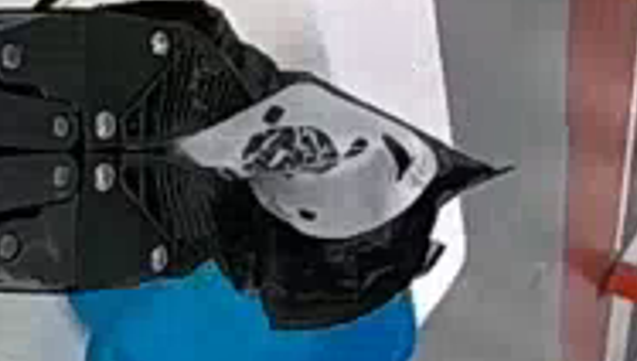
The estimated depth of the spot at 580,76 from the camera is 316 cm.
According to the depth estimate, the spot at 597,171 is 387 cm from the camera.
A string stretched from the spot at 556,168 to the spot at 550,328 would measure 130 cm.
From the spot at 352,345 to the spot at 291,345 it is 6 cm.
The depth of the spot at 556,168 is 335 cm.
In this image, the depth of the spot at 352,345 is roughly 72 cm.
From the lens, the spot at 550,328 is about 422 cm away.
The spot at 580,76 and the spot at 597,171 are 90 cm apart.
